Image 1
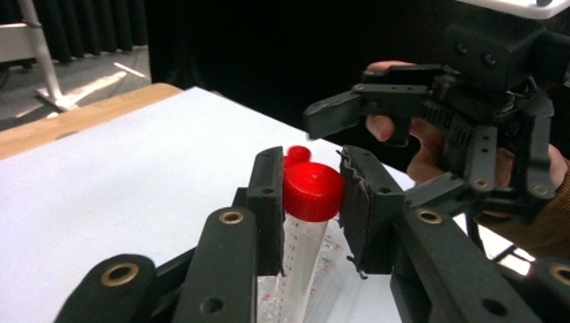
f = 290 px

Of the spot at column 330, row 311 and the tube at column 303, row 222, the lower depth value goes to the tube at column 303, row 222.
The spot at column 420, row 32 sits 820 mm from the camera.
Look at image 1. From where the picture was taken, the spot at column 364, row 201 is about 70 mm away.
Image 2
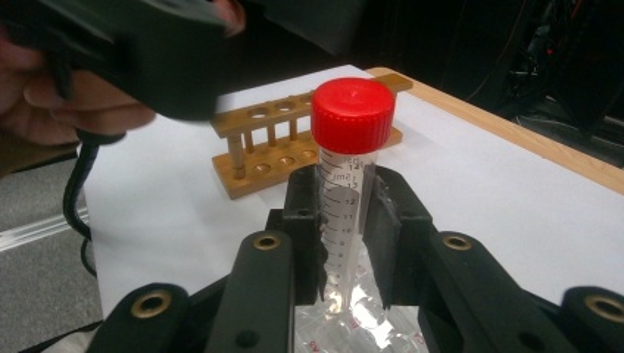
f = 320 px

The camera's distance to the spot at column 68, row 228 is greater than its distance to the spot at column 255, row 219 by 838 mm.
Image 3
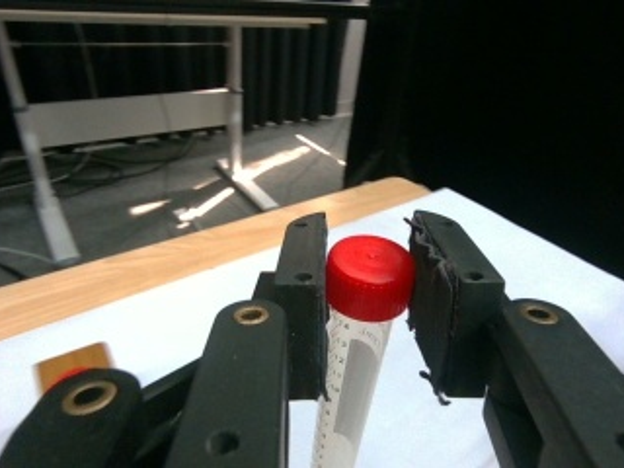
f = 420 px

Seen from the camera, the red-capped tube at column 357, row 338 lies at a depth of 94 mm.
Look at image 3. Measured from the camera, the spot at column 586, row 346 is 61 mm away.
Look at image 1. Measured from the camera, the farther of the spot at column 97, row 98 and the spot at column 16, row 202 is the spot at column 97, row 98.
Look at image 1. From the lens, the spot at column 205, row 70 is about 1449 mm away.
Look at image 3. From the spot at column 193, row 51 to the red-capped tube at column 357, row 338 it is 2154 mm.
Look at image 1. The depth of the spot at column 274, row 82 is 1196 mm.
